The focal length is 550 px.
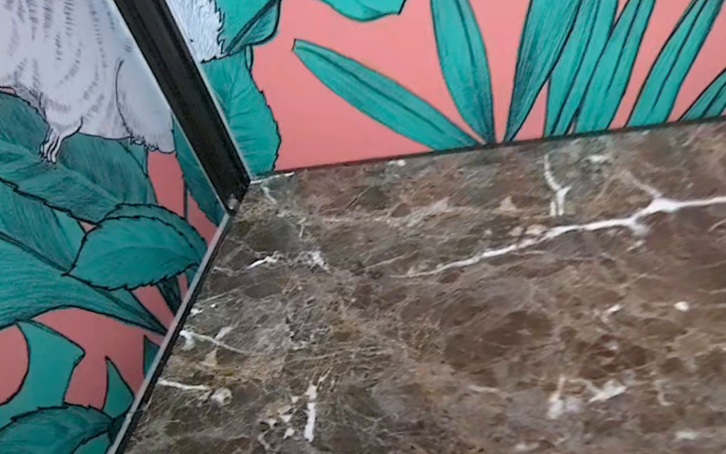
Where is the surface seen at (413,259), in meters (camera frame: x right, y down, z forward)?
(0.038, 0.025, 0.424)

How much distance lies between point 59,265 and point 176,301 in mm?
136

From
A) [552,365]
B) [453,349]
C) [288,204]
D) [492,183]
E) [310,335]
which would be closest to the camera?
[552,365]

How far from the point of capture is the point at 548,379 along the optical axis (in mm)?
322

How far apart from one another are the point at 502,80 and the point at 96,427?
0.429 meters

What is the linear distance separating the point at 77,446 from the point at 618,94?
1.662ft

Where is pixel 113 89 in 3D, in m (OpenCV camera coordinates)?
(-0.212, -0.107, 0.474)

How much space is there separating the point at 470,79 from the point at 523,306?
0.217 metres

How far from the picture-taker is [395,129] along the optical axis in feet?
1.787

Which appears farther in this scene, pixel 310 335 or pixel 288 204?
pixel 288 204

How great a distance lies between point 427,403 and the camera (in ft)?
1.090

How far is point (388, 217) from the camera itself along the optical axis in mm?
468

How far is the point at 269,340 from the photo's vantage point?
15.90 inches

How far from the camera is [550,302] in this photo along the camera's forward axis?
1.188 ft

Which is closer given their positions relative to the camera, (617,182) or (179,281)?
(617,182)

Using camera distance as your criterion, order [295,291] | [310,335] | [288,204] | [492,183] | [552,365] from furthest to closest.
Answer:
[288,204] > [492,183] > [295,291] > [310,335] > [552,365]

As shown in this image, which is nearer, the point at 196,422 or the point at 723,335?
the point at 723,335

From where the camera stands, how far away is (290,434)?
1.122ft

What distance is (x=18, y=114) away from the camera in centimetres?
38.2

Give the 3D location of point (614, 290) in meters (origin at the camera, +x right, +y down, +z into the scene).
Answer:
(0.160, 0.039, 0.356)

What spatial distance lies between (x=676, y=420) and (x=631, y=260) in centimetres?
11.2

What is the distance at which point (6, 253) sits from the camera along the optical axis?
358 millimetres

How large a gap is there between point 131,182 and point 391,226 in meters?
0.229
